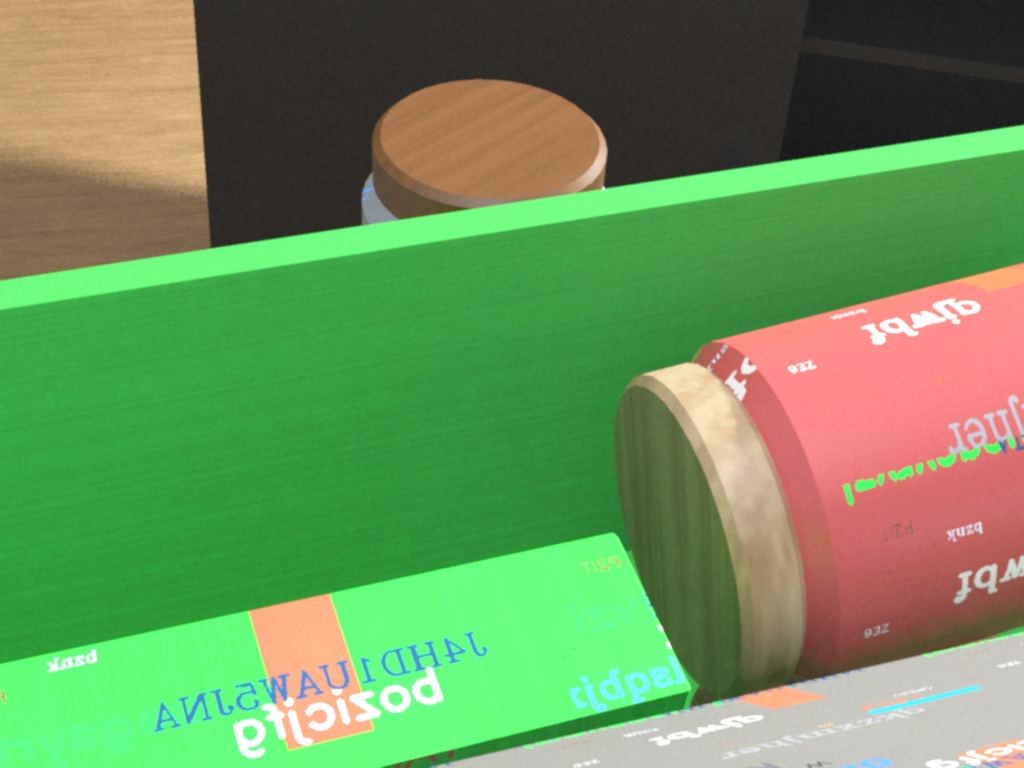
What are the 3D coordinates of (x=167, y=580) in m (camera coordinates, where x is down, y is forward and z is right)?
(0.049, 0.418, -0.085)

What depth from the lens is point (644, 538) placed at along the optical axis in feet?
1.313

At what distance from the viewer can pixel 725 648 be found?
362 millimetres

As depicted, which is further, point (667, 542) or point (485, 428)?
point (485, 428)

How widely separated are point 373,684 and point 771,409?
10.4cm

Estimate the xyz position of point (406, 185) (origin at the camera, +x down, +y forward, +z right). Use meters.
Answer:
(-0.049, 0.417, -0.026)

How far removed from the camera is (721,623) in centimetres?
36.1

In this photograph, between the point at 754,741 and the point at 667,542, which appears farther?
the point at 667,542

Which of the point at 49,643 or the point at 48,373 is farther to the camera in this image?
the point at 49,643

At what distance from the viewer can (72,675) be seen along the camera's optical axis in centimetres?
30.4

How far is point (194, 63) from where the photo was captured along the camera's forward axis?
2388 millimetres

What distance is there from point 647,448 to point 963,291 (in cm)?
8.0

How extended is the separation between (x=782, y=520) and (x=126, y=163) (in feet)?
6.395

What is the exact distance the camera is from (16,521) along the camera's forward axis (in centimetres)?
38.9

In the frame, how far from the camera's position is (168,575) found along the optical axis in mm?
417

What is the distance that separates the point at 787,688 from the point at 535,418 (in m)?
0.152

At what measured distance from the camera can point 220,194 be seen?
1314mm
